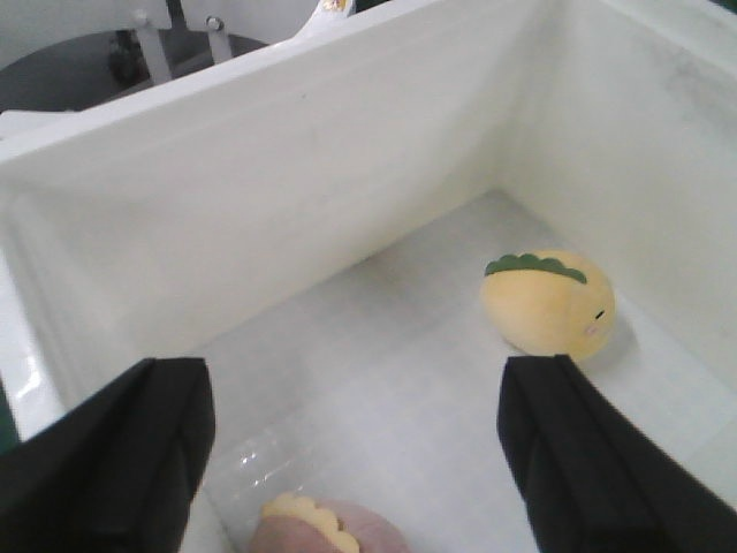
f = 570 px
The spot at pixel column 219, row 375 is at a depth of 16 in.
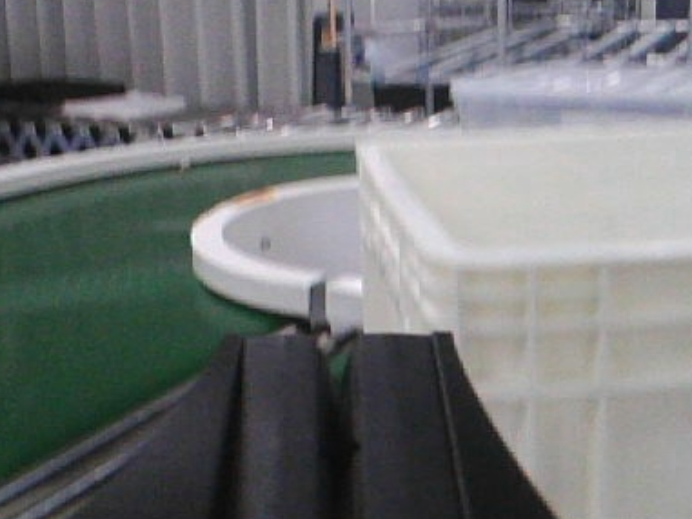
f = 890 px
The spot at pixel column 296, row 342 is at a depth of 5 in.
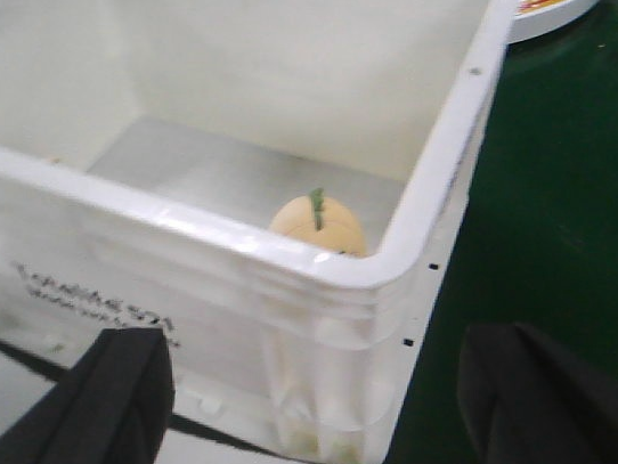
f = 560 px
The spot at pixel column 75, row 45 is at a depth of 19 in.
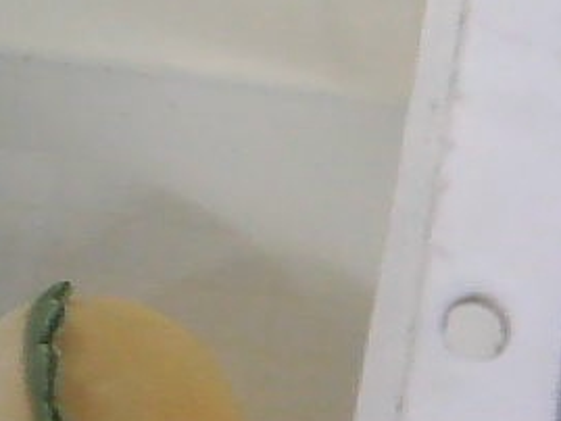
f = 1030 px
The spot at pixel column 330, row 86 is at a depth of 13 in.
